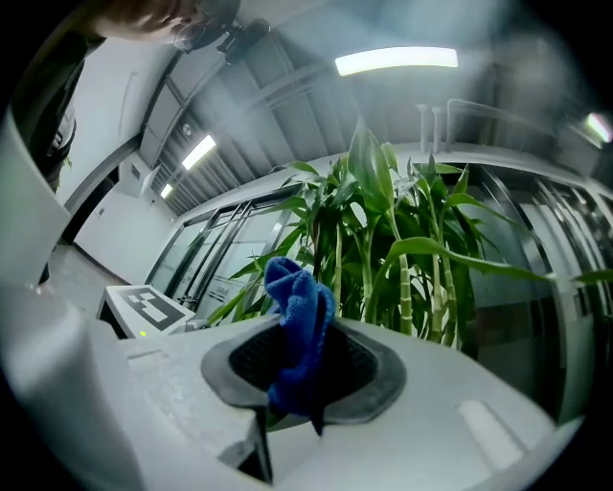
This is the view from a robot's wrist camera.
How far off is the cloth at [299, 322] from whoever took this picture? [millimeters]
80 millimeters.
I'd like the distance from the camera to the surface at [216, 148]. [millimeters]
Somewhere near 2120 millimeters.
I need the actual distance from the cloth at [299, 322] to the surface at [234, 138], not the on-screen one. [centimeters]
~287.7 centimeters
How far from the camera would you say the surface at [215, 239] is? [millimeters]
The depth is 1708 millimeters.
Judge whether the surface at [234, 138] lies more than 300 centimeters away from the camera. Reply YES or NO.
NO
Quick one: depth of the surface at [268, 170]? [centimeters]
Depth: 238.9 centimeters.
